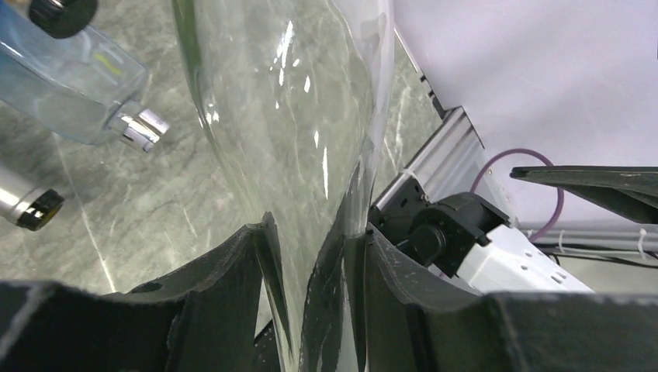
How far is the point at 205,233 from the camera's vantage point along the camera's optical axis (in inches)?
12.88

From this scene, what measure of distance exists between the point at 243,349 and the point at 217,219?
0.247 meters

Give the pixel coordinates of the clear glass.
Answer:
[295, 116]

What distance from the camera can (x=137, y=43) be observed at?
1.012ft

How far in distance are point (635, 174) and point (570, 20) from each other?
0.401 meters

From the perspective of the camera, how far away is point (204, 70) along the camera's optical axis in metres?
0.101

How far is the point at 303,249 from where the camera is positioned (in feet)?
0.346

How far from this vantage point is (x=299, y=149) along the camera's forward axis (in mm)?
97

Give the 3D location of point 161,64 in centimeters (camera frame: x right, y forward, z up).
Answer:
(-16.0, 31.9, 11.8)

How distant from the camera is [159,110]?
12.36 inches

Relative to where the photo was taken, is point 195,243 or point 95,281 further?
point 195,243

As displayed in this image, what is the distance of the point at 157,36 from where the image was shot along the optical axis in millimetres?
318

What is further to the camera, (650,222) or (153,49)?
(153,49)

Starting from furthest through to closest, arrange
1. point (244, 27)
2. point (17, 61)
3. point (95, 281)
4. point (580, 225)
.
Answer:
point (580, 225) > point (95, 281) > point (17, 61) > point (244, 27)

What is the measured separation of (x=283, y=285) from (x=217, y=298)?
3.2cm

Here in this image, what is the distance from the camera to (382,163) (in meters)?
0.470

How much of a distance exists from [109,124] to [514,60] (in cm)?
51.7

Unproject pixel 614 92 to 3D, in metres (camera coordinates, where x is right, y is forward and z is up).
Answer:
(0.378, 0.437, 0.126)
